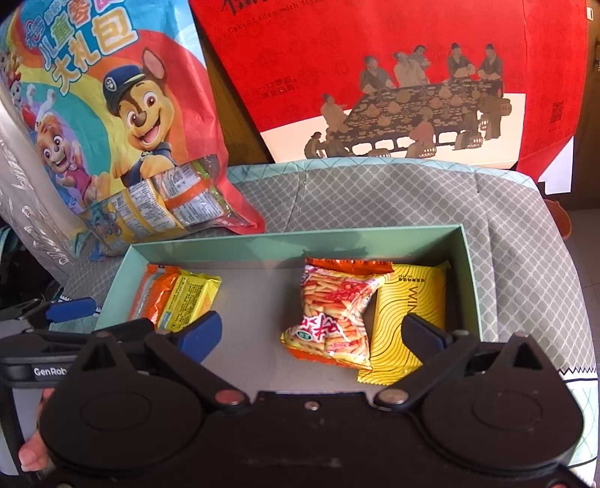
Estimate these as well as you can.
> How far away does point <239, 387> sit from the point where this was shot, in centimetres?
22.9
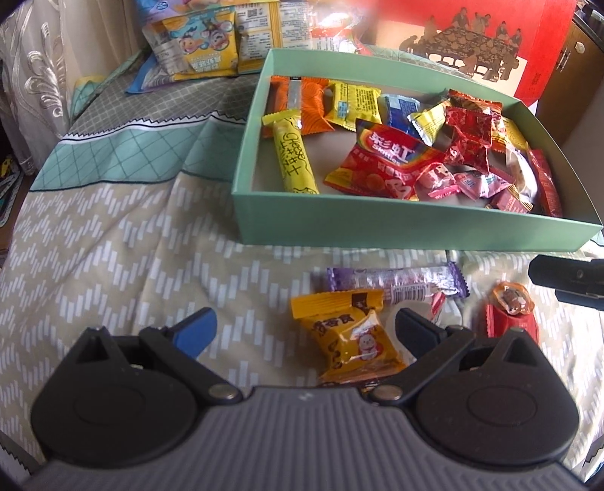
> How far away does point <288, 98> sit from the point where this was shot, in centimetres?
26.7
